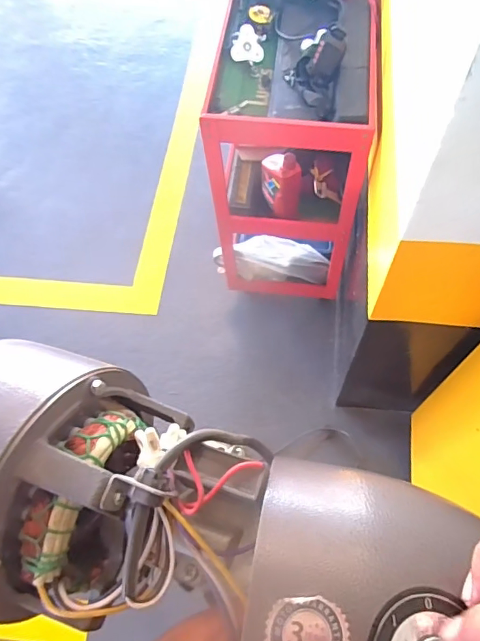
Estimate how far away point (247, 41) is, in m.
1.05
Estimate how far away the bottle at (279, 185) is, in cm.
113.6
